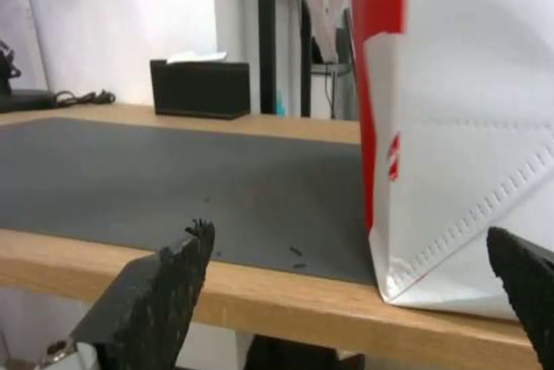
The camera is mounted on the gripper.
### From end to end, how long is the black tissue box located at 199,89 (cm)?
approx. 22.9cm

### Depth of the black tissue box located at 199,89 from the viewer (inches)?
approx. 30.4in

